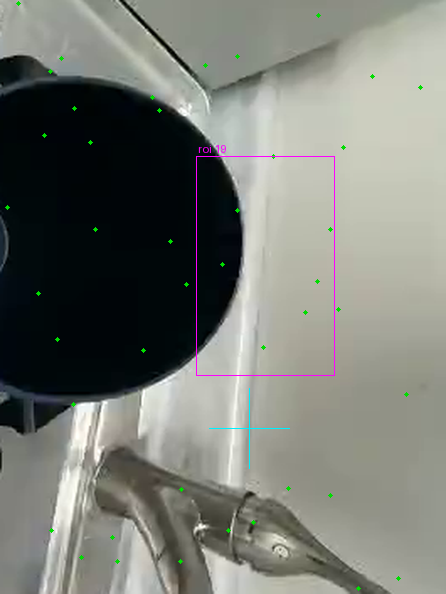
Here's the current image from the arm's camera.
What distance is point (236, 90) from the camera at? about 0.542 metres
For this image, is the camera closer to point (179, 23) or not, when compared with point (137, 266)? no
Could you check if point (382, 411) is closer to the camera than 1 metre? yes
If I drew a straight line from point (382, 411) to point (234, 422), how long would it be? about 0.145 metres
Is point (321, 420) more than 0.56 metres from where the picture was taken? no
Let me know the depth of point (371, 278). about 0.427 metres
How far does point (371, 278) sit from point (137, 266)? about 0.330 metres
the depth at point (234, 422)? about 0.451 metres
